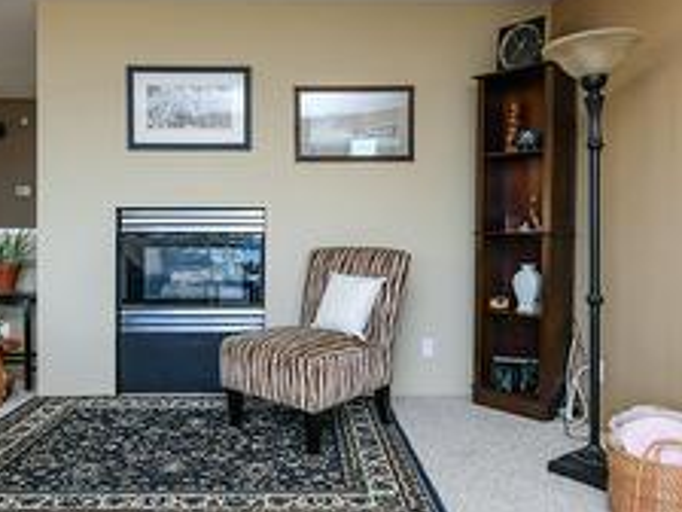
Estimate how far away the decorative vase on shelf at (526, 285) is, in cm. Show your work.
Edge pixels: (526, 262), (526, 315)
Real size ≈ 29.8 cm
Apparent size = 315 − 262 = 53 px
Focal length ≈ 660 px
Depth = focal length × real size / apparent size = 660 × 29.8 / 53 = 371.1 cm
